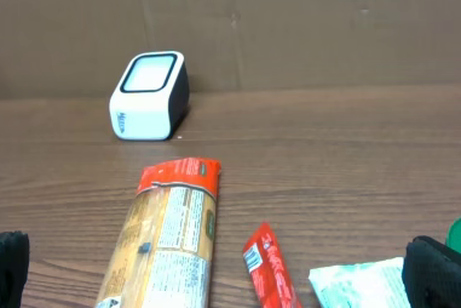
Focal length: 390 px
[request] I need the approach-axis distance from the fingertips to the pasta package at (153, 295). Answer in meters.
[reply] 0.119 m in the pointing direction.
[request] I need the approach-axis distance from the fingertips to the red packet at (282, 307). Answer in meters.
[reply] 0.101 m in the pointing direction.
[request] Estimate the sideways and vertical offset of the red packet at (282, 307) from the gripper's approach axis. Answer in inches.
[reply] Aligning the claw with the red packet at (282, 307) in the gripper's own frame takes 1.6 in right and 5.7 in down.
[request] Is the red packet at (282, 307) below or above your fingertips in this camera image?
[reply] The red packet at (282, 307) appears below the fingertips in the camera image.
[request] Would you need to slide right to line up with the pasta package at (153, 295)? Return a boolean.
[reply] False
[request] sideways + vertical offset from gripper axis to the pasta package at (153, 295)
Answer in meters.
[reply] Move the gripper 0.045 m left and 0.155 m down.
